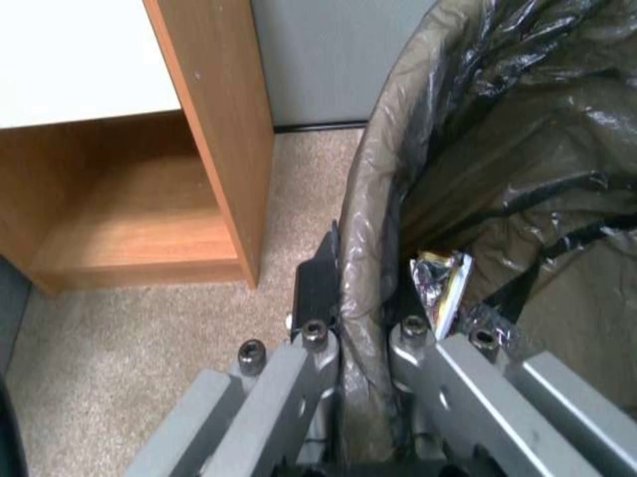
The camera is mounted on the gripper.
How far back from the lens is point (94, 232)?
Approx. 535 millimeters
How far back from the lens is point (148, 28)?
Approx. 256 millimeters
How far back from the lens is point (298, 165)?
Approx. 634 millimeters
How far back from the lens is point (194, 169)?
Approx. 583 millimeters
